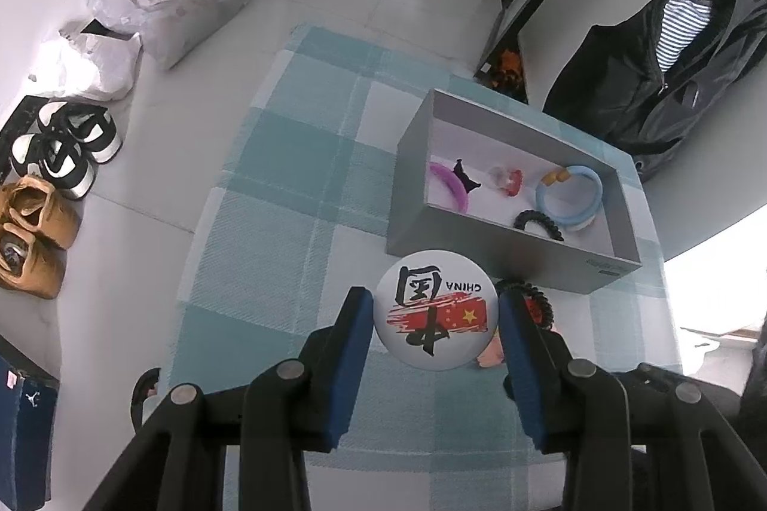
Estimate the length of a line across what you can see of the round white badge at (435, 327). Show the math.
Real size ≈ 4.1 cm
Endpoints: (435, 250), (435, 370)
Apparent size = 370 − 250 = 120 px
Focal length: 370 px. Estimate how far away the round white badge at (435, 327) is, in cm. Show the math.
Distance = focal length × real size / apparent size = 370 × 4.1 / 120 = 12.6 cm
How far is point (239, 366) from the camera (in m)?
0.161
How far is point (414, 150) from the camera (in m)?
0.236
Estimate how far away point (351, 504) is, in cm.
14.7
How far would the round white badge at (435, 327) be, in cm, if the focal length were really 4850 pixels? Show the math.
Distance = focal length × real size / apparent size = 4850 × 4.1 / 120 = 165.7 cm
